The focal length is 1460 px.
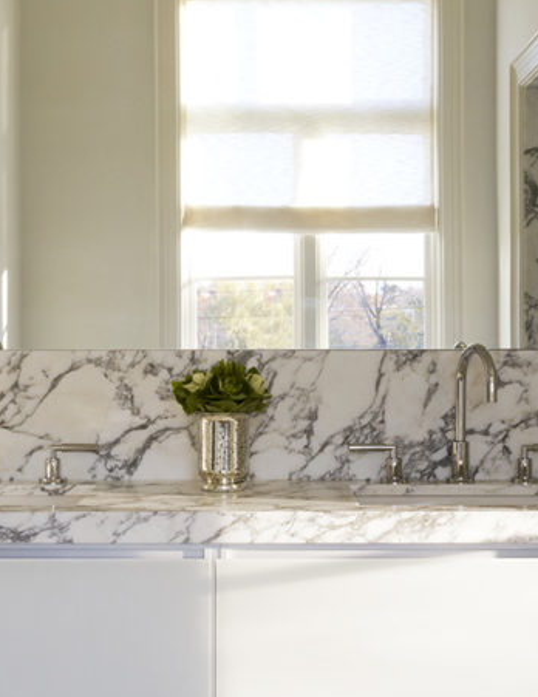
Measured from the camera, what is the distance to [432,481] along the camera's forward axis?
2857 mm

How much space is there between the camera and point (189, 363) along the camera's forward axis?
2881 mm

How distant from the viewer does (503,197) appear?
2.89 metres

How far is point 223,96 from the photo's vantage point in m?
2.89

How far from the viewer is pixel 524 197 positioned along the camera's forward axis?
2.88 m

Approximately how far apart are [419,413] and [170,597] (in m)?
0.74

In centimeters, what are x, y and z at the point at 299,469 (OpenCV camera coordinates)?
(6, 24, 288)

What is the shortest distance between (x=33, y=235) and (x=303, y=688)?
1050 mm

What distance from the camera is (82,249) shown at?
2.87 m

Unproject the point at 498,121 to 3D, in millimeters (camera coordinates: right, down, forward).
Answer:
(450, -446, 2886)

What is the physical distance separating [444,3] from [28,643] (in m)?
1.46

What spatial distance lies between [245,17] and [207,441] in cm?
84

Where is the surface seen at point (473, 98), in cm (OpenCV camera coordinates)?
(40, -49, 289)

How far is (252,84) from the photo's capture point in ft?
9.49

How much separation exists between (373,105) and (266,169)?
0.24 metres

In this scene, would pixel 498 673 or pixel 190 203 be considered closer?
pixel 498 673

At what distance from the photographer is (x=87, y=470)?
287 centimetres

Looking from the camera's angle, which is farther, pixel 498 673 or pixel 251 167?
pixel 251 167

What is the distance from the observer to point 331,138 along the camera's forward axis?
2.90 meters

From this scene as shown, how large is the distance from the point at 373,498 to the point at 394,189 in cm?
62
